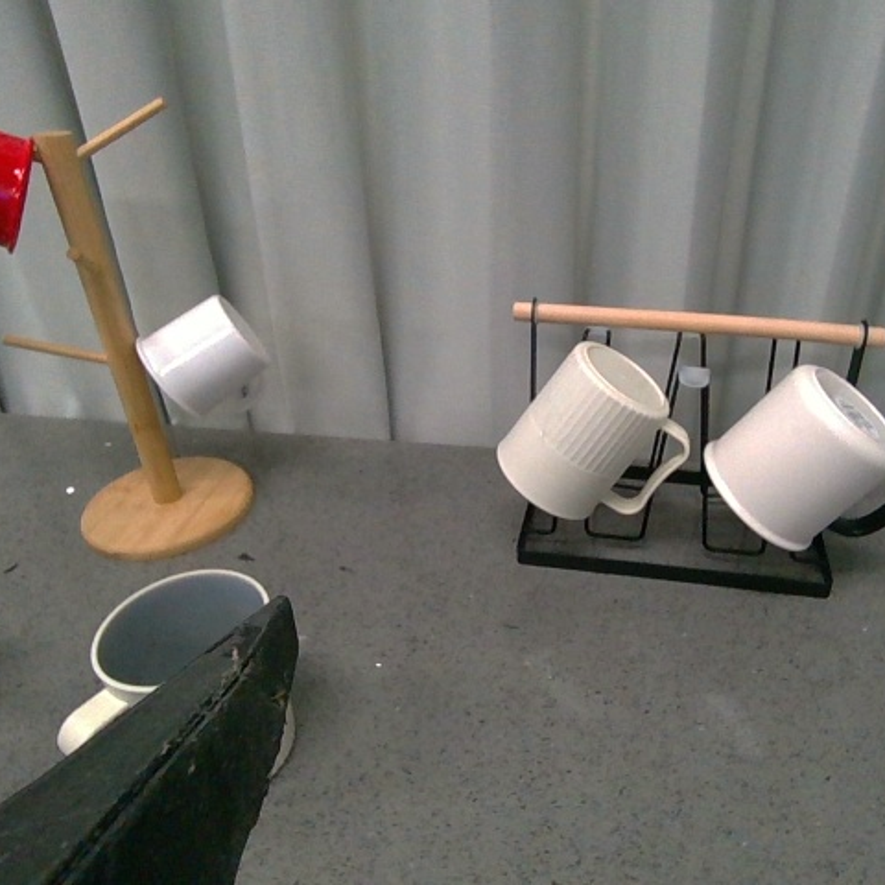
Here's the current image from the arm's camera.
The lateral move that lines the hand up with the smooth mug at (183,613) is 19 centimetres to the left.
Moving straight along its axis, the tool tip reaches the level of the smooth mug at (183,613) after 22 centimetres.
